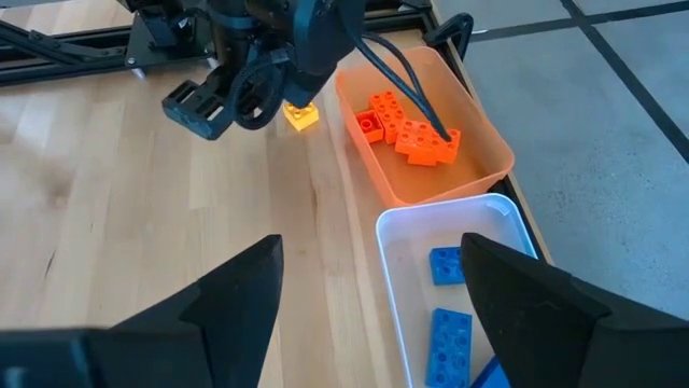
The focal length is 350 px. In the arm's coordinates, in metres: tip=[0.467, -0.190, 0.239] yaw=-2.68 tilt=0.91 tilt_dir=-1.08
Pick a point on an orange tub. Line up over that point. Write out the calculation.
Orange tub: at (473, 151)
Going straight down, the gripper lands at: (366, 354)
Error right in the image ~ 0.125 m
Error up in the image ~ 0.202 m
Image right, in the arm's axes = (cos(yaw), sin(yaw)) = (cos(-2.68), sin(-2.68)) = (-0.895, -0.445)
Image up, in the arm's axes = (-sin(yaw), cos(yaw)) = (0.445, -0.895)
Move = error right * image right + error up * image up = 0.125 * (-0.895, -0.445) + 0.202 * (0.445, -0.895) = (-0.022, -0.236) m
Target = tip + move = (0.467, -0.190) + (-0.022, -0.236) = (0.445, -0.426) m
Distance to move = sqrt((-0.022)**2 + (-0.236)**2) = 0.237 m
Lined up already (within 0.02 m)? 0.237 >= 0.02, so no
